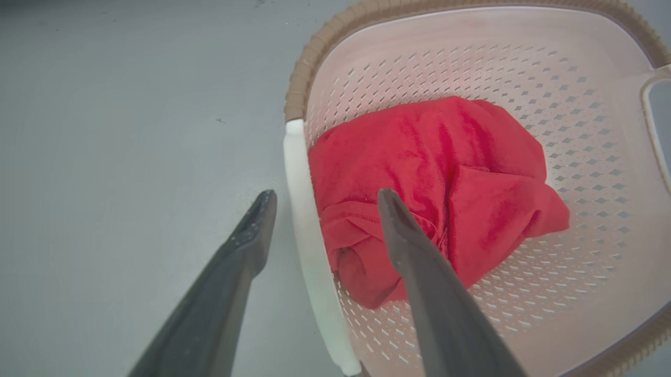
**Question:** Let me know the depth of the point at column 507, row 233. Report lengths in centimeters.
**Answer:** Around 24 cm.

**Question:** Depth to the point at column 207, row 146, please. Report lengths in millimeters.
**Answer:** Around 289 mm.

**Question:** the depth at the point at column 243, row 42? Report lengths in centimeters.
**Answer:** Around 31 cm.

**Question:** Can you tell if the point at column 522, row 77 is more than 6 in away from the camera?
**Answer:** Yes.

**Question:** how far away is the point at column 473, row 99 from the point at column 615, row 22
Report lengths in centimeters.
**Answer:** Around 13 cm.

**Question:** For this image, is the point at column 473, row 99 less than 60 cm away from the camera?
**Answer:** Yes.

